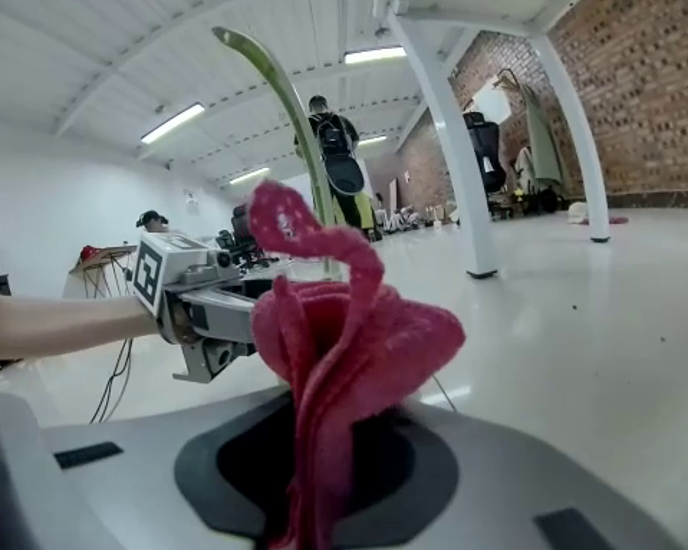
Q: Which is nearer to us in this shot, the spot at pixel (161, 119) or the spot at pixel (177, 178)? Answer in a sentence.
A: The spot at pixel (161, 119) is closest.
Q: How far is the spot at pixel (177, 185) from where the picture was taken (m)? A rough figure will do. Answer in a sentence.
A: The camera is 3.9 m from the spot at pixel (177, 185).
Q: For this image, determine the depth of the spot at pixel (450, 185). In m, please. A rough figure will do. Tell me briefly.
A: Approximately 4.1 m.
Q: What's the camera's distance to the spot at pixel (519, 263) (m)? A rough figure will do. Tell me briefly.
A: Depth: 0.5 m.
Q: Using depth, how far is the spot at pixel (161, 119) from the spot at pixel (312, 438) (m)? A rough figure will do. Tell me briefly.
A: Around 4.6 m, point to point.
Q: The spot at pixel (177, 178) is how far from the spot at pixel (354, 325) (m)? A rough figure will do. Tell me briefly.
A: 5.8 m or so.
